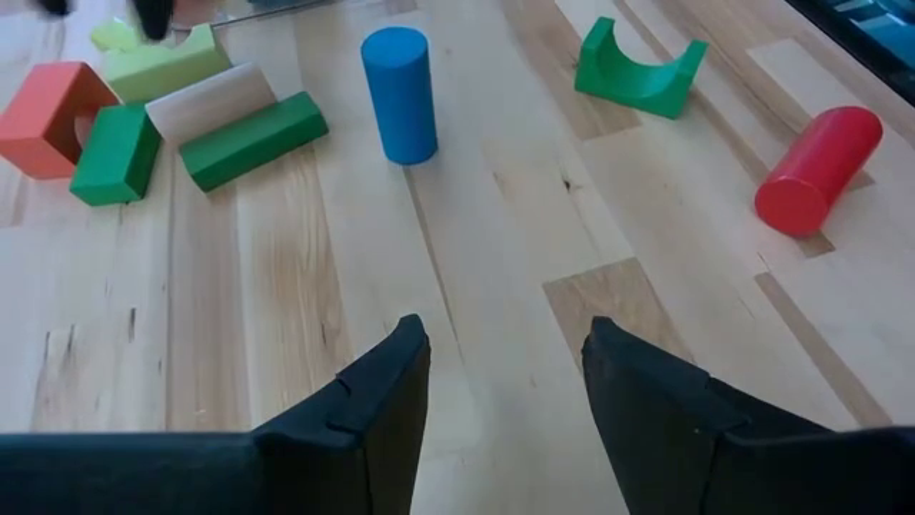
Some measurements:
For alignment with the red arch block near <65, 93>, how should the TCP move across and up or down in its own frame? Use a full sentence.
The in-plane displacement from the gripper axis to the red arch block near <65, 93> amounts to 0.223 meters left and 0.056 meters up.
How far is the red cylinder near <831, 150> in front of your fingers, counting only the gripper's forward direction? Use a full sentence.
Moving straight along its axis, the tool tip reaches the level of the red cylinder near <831, 150> after 0.111 meters.
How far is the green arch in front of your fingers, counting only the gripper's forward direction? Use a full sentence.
Moving straight along its axis, the tool tip reaches the level of the green arch after 0.178 meters.
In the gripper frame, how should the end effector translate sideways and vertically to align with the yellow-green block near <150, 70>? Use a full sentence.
To line the gripper up with the yellow-green block near <150, 70> in its own frame, it should move 0.185 meters left and 0.068 meters up.
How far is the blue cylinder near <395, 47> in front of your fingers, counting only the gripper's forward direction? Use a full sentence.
Moving straight along its axis, the tool tip reaches the level of the blue cylinder near <395, 47> after 0.123 meters.
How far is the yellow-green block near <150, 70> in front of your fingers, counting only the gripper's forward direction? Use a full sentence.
Moving straight along its axis, the tool tip reaches the level of the yellow-green block near <150, 70> after 0.180 meters.
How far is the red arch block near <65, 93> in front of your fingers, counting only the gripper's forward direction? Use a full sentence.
Moving straight along its axis, the tool tip reaches the level of the red arch block near <65, 93> after 0.164 meters.
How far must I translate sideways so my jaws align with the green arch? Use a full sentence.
Measured sideways from the fingers, the position of the green arch is 0.090 meters right.
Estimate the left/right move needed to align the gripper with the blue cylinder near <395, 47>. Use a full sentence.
The arm's lateral step to align the jaws with the blue cylinder near <395, 47> is 0.039 meters left.
